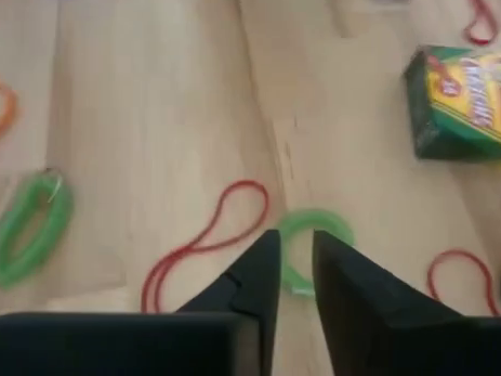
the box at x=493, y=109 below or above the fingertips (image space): Above.
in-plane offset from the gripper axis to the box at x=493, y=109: 126 mm to the right; 22 mm up.
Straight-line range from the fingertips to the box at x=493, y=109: 175 mm.
